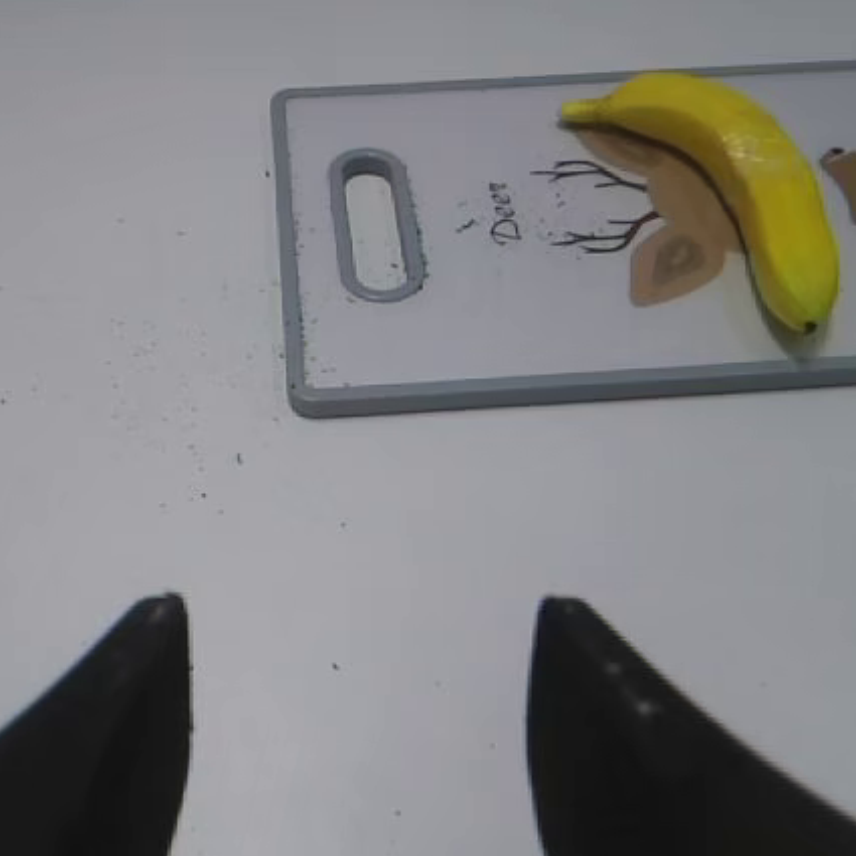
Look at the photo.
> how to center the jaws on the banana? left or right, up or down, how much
Right 0.188 m, then up 0.009 m
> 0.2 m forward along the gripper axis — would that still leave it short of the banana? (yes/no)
Yes
